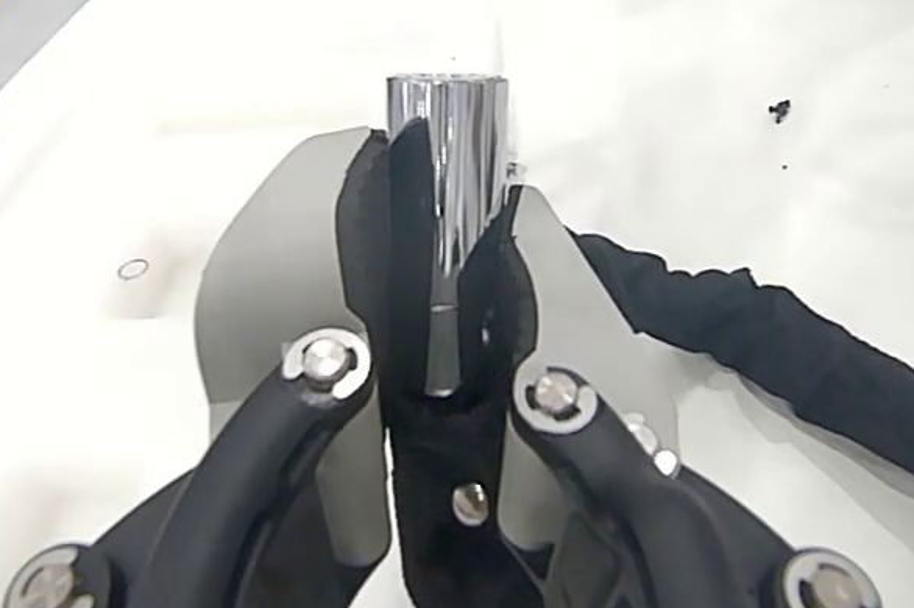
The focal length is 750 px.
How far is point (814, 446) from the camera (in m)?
0.20
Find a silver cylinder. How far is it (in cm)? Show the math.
Pixel: (462, 111)
Opposite edges: (445, 75), (459, 386)
Apparent size = √((459 - 445)² + (386 - 75)²) = 311 px
Actual size ≈ 4.5 cm
Depth = focal length · actual size / apparent size = 750 · 4.5 / 311 = 10.9 cm
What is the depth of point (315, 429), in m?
0.08
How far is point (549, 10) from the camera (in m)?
0.40
